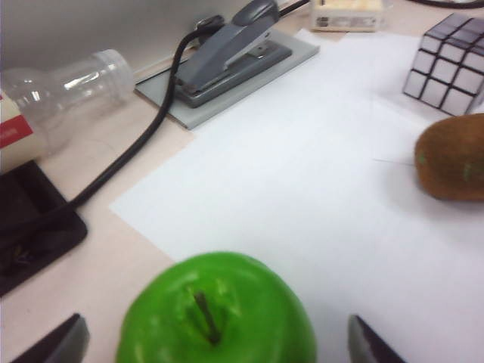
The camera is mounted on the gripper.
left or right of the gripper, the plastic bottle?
left
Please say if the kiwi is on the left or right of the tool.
right
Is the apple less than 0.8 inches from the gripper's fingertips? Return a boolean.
false
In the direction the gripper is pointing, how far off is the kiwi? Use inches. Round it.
5 inches
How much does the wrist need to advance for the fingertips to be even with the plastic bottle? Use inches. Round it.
8 inches
